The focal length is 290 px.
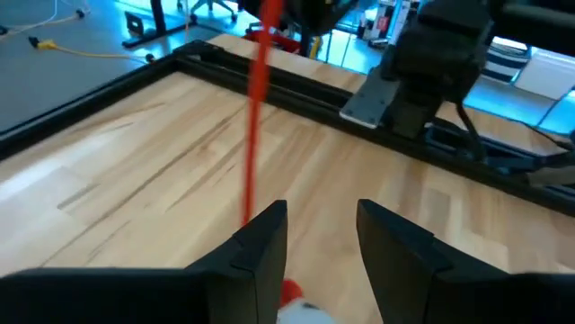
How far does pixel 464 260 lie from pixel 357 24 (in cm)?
326.2

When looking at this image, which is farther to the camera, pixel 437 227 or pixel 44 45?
pixel 44 45

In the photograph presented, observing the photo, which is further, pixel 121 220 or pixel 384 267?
pixel 121 220

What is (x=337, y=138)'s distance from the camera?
38.1 cm

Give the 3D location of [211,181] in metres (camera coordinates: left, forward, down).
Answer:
(0.083, 0.307, 0.017)

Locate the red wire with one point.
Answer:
[253, 127]

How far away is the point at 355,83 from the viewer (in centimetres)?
49.6

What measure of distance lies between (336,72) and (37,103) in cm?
203.1

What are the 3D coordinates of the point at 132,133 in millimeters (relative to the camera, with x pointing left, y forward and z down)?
(191, 350, -38)

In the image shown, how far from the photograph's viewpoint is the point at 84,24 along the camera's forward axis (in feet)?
8.67

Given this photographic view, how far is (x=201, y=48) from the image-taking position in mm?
487

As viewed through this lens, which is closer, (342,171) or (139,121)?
(342,171)

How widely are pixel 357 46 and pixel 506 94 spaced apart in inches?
53.64

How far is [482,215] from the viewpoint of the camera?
30.9 centimetres

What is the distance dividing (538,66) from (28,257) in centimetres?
321.3

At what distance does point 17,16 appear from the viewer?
8.548 feet

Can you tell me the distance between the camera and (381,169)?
1.133 ft

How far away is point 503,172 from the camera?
33.0 centimetres
